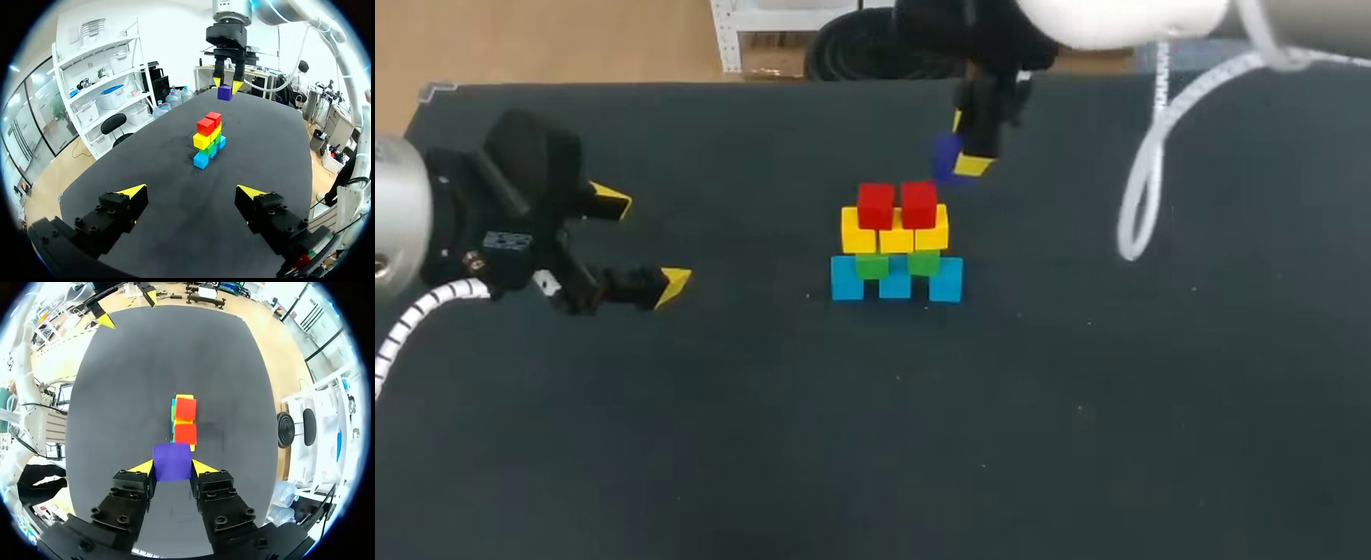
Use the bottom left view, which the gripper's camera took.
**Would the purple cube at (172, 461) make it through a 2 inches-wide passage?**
Yes

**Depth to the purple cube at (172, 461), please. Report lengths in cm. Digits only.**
10.2

